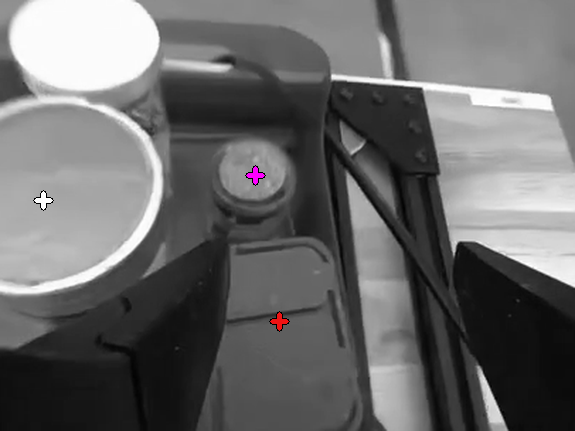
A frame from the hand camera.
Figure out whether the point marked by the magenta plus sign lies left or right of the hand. Left.
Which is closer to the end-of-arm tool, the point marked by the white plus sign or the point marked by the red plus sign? The point marked by the red plus sign.
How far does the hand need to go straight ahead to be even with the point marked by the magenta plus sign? 0.093 m.
